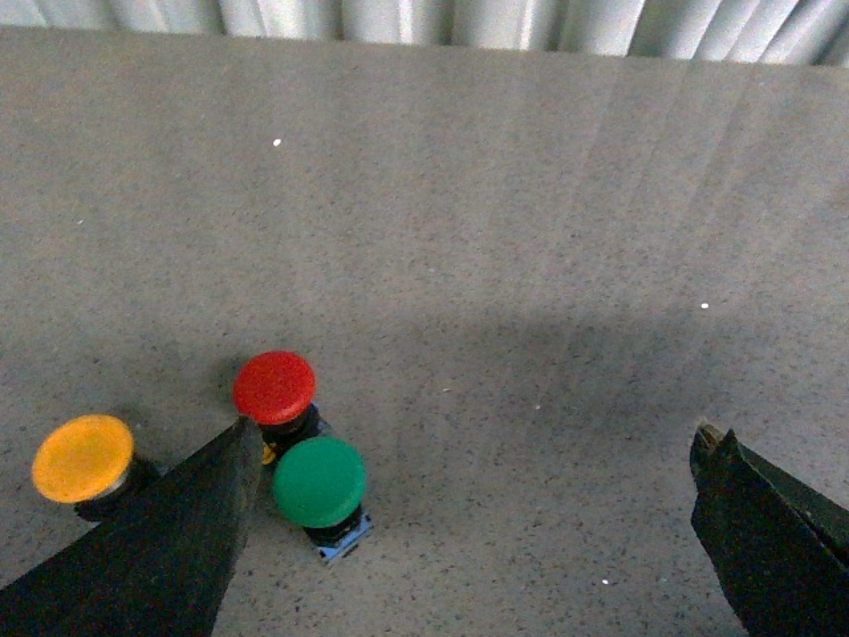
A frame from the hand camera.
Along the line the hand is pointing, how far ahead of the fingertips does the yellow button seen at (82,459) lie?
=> About 78 millimeters
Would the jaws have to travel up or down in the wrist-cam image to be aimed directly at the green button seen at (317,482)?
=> Down
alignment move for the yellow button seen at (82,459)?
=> 145 millimeters left; 82 millimeters down
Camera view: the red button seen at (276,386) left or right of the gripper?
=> Left
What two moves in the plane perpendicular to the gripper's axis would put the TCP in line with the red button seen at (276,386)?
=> 76 millimeters left; 75 millimeters down
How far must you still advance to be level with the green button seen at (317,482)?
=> About 75 millimeters
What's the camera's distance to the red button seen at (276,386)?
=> About 241 millimeters
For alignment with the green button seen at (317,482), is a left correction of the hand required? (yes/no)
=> Yes
